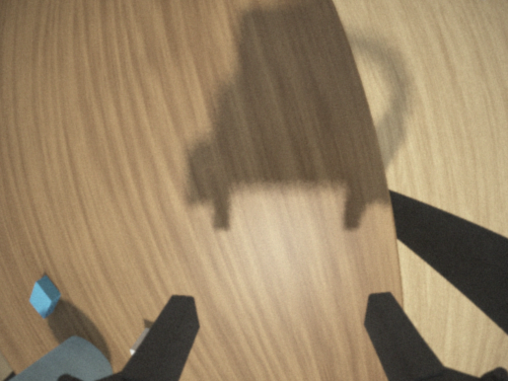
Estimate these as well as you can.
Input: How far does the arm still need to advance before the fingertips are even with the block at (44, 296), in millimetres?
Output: 50 mm
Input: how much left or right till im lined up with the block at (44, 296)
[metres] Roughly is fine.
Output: Left 0.19 m
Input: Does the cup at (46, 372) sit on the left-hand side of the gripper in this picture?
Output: Yes
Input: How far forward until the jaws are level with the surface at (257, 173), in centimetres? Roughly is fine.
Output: 6 cm
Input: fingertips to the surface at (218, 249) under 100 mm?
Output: Yes
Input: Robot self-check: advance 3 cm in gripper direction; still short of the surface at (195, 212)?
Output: Yes
